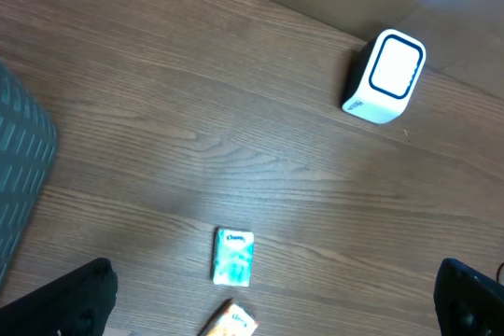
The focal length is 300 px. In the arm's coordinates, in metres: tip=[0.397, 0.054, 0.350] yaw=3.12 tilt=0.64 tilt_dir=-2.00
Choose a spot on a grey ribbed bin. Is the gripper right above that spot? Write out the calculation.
Grey ribbed bin: pixel (0, 168)
Going straight down, the gripper lands at: (191, 220)
Error right in the image ≈ -0.166 m
Error up in the image ≈ 0.051 m
Image right, in the arm's axes = (cos(yaw), sin(yaw)) = (cos(3.12), sin(3.12)) = (-1.000, 0.022)
Image up, in the arm's axes = (-sin(yaw), cos(yaw)) = (-0.022, -1.000)
Move = error right · image right + error up · image up = -0.166 · (-1.000, 0.022) + 0.051 · (-0.022, -1.000) = (0.165, -0.055) m
New position = tip + move = (0.397, 0.054) + (0.165, -0.055) = (0.562, -0.001) m
Length of the move = √(0.165² + (-0.055)²) = 0.174 m
Lined up (within 0.02 m)? 0.174 ≥ 0.02, so no
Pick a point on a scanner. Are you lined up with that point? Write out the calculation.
Scanner: pixel (387, 77)
Going straight down, the gripper lands at: (191, 220)
Error right in the image ≈ 0.279 m
Error up in the image ≈ 0.218 m
Image right, in the arm's axes = (cos(yaw), sin(yaw)) = (cos(3.12), sin(3.12)) = (-1.000, 0.022)
Image up, in the arm's axes = (-sin(yaw), cos(yaw)) = (-0.022, -1.000)
Move = error right · image right + error up · image up = 0.279 · (-1.000, 0.022) + 0.218 · (-0.022, -1.000) = (-0.284, -0.212) m
New position = tip + move = (0.397, 0.054) + (-0.284, -0.212) = (0.113, -0.158) m
Length of the move = √((-0.284)² + (-0.212)²) = 0.354 m
Lined up (within 0.02 m)? 0.354 ≥ 0.02, so no
